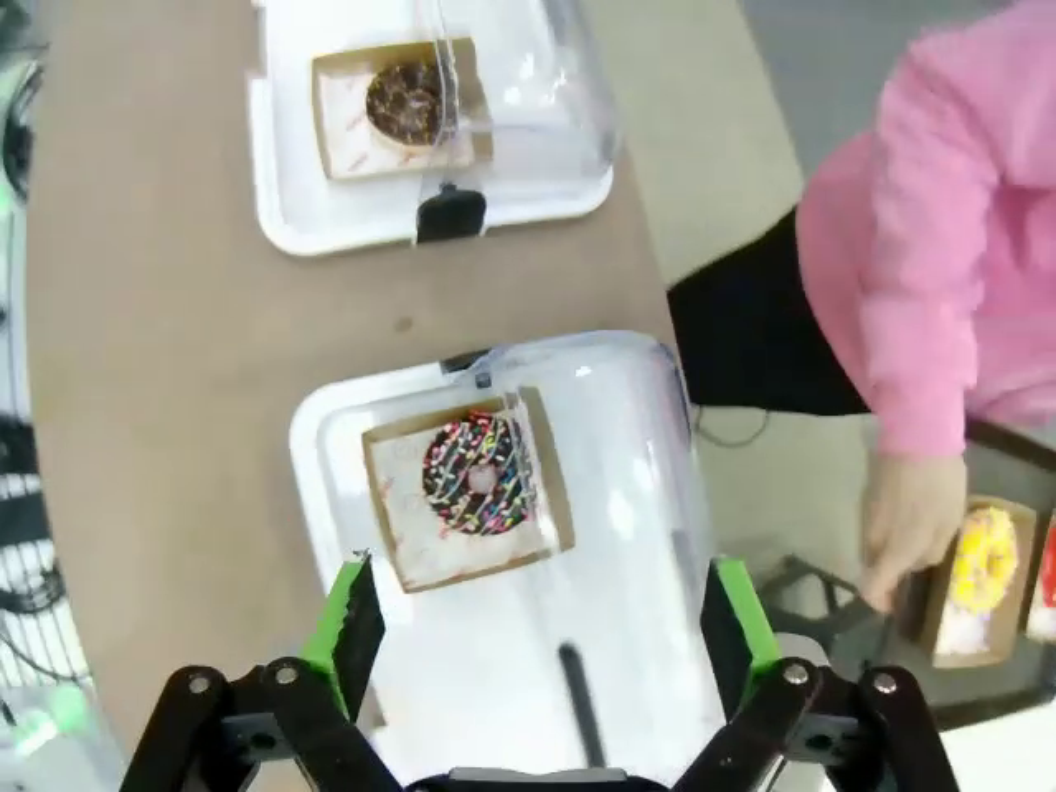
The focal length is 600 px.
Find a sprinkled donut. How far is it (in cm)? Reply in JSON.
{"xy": [471, 482], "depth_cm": 44.8}
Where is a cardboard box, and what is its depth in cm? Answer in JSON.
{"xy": [431, 556], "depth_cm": 45.4}
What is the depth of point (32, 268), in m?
0.406
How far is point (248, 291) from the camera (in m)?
0.455
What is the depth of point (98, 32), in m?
0.418
